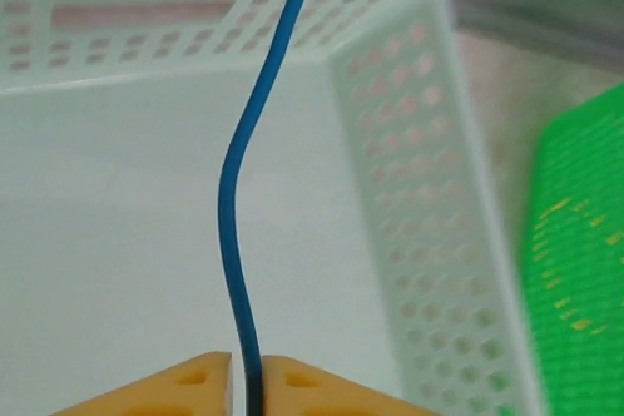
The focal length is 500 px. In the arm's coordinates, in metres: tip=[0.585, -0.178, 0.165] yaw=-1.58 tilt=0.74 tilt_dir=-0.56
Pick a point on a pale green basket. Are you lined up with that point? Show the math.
Pale green basket: at (402, 182)
Spot straight below the gripper: (110, 318)
Error right in the picture ≈ 0.133 m
Error up in the picture ≈ 0.066 m
Picture right, in the arm's axes = (cos(yaw), sin(yaw)) = (cos(-1.58), sin(-1.58)) = (-0.009, -1.000)
Picture up, in the arm's axes = (-sin(yaw), cos(yaw)) = (1.000, -0.009)
Move = error right × picture right + error up × picture up = 0.133 × (-0.009, -1.000) + 0.066 × (1.000, -0.009) = (0.065, -0.134) m
New position = tip + move = (0.585, -0.178) + (0.065, -0.134) = (0.650, -0.312) m
Length of the move = √(0.065² + (-0.134)²) = 0.149 m
Lined up (within 0.02 m)? 0.149 ≥ 0.02, so no
